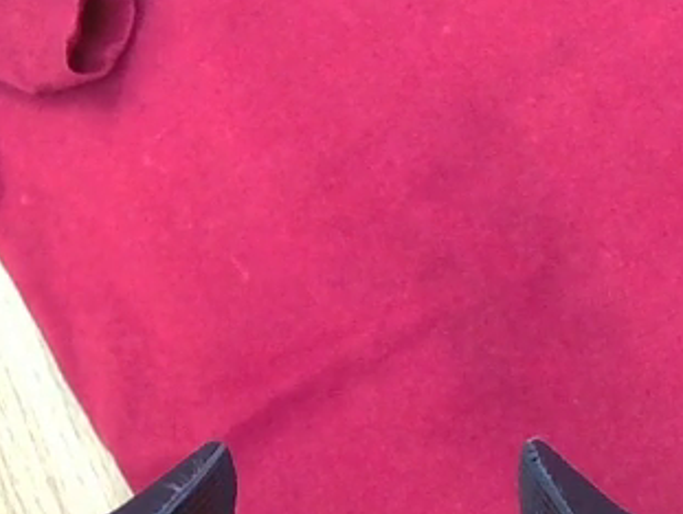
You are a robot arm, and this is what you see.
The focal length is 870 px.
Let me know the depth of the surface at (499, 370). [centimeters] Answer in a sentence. The surface at (499, 370) is at a depth of 24.2 cm.
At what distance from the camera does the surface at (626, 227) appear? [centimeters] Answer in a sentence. The distance between the lens and the surface at (626, 227) is 23.6 cm.
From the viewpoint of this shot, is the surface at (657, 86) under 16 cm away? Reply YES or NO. NO
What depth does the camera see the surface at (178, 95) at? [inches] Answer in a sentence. The camera is separated from the surface at (178, 95) by 10.9 in.
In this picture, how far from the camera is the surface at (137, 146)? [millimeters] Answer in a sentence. The camera sees the surface at (137, 146) at a depth of 279 mm.
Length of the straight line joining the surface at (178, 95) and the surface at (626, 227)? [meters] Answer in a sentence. The actual distance between the surface at (178, 95) and the surface at (626, 227) is close to 0.141 m.
